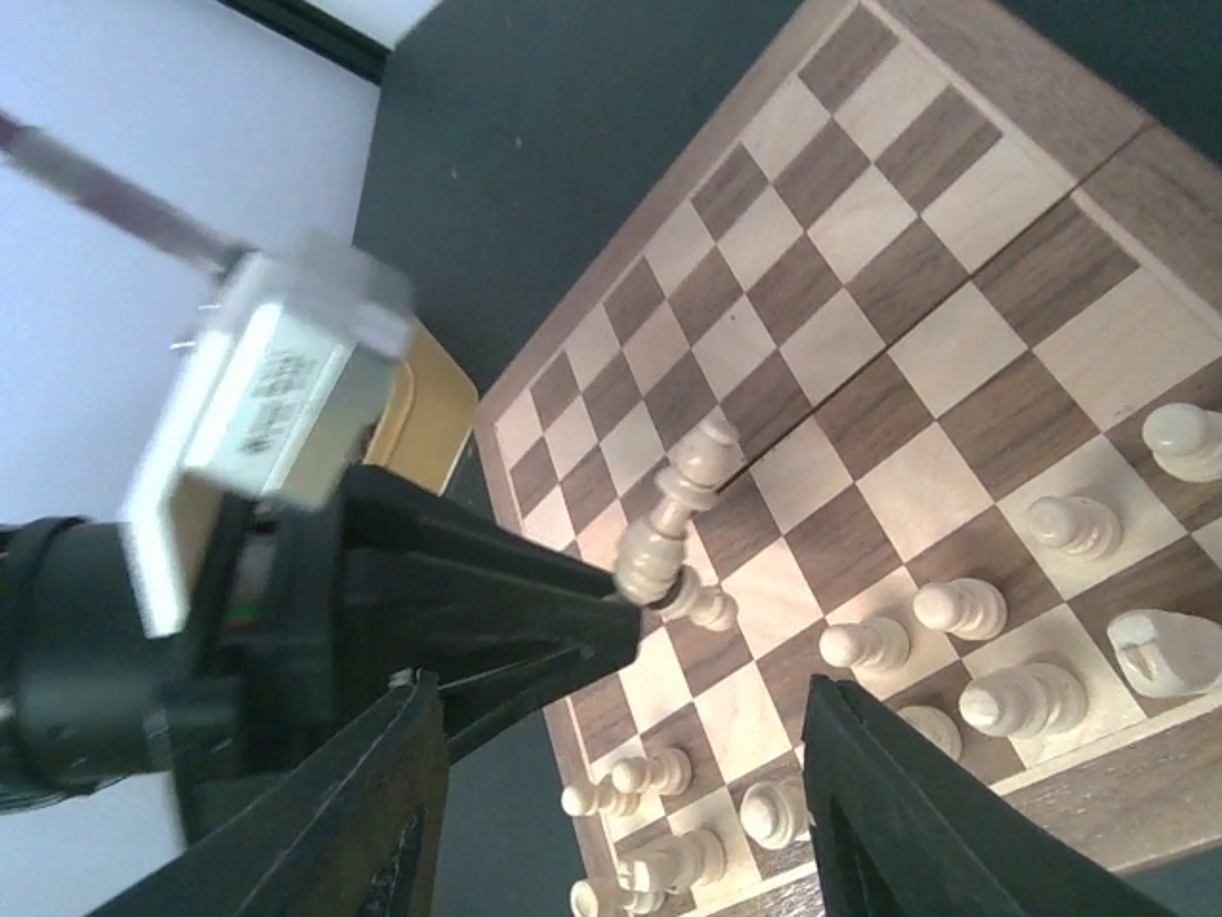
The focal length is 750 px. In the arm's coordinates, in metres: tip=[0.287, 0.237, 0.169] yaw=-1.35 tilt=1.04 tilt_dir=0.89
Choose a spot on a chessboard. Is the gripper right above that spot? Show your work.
Chessboard: pixel (905, 276)
Where the gripper would land: (955, 704)
Offset right in the picture ≈ -0.016 m
Offset up in the picture ≈ 0.125 m
Picture right, in the arm's axes = (cos(yaw), sin(yaw)) = (cos(-1.35), sin(-1.35)) = (0.219, -0.976)
Picture up, in the arm's axes = (-sin(yaw), cos(yaw)) = (0.976, 0.219)
Move = offset right * picture right + offset up * picture up = -0.016 * (0.219, -0.976) + 0.125 * (0.976, 0.219) = (0.118, 0.043) m
Goal = tip + move = (0.287, 0.237) + (0.118, 0.043) = (0.405, 0.280) m
Length of the move = sqrt(0.118^2 + 0.043^2) = 0.126 m
Lined up (within 0.02 m)? 0.126 >= 0.02, so no
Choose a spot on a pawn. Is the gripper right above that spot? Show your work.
Pawn: pixel (965, 610)
Where the gripper would land: (955, 704)
Offset right in the picture ≈ -0.006 m
Offset up in the picture ≈ 0.021 m
Picture right, in the arm's axes = (cos(yaw), sin(yaw)) = (cos(-1.35), sin(-1.35)) = (0.219, -0.976)
Picture up, in the arm's axes = (-sin(yaw), cos(yaw)) = (0.976, 0.219)
Move = offset right * picture right + offset up * picture up = -0.006 * (0.219, -0.976) + 0.021 * (0.976, 0.219) = (0.019, 0.010) m
Goal = tip + move = (0.287, 0.237) + (0.019, 0.010) = (0.306, 0.247) m
Length of the move = sqrt(0.019^2 + 0.010^2) = 0.021 m
Lined up (within 0.02 m)? 0.021 >= 0.02, so no
